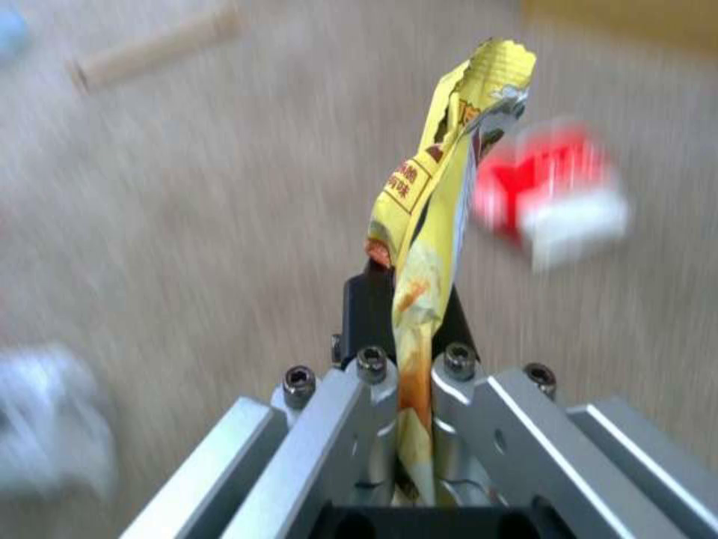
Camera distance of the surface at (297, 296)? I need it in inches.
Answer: approximately 8.4 in
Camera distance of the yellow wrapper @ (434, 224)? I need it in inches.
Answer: approximately 4.5 in
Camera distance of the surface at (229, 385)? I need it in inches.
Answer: approximately 7.7 in
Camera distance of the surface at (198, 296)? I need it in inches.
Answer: approximately 8.6 in
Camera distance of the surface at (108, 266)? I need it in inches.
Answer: approximately 9.0 in
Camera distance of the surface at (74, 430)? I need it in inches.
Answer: approximately 7.6 in
